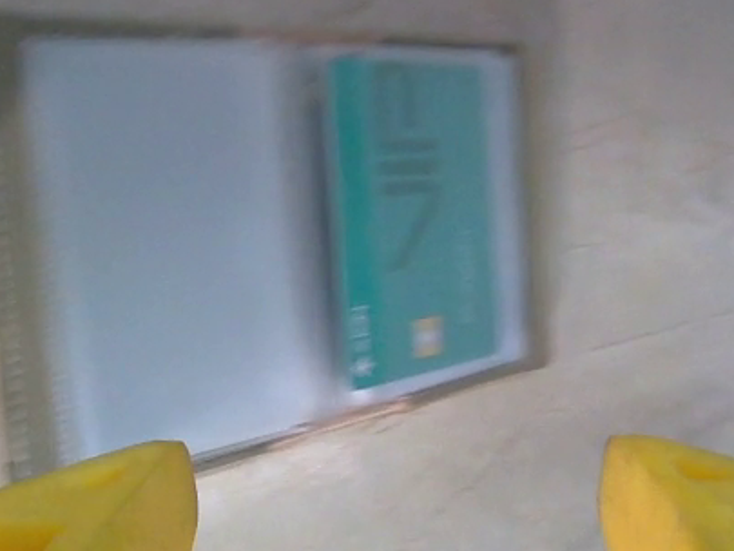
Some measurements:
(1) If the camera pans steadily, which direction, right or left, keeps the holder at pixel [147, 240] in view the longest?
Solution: Left
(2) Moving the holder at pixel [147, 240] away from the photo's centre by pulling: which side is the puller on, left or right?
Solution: Left
